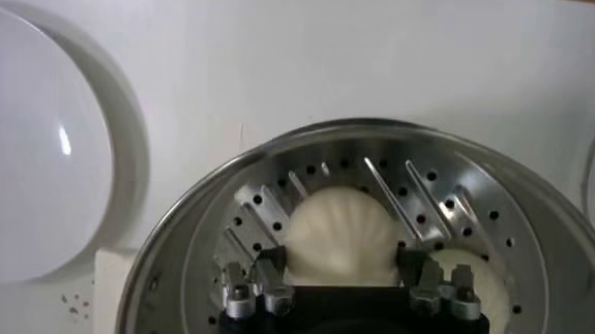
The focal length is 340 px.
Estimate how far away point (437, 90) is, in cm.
38.0
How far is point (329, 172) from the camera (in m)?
0.247
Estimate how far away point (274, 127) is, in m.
0.389
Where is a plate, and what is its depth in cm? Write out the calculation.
Pixel: (51, 152)
Endpoints: (51, 40), (51, 271)
Span in the image = 271 − 40 = 231 px
Real span ≈ 26.6 cm
Distance = focal length × real span ÷ span in the image = 340 × 26.6 ÷ 231 = 39.2 cm
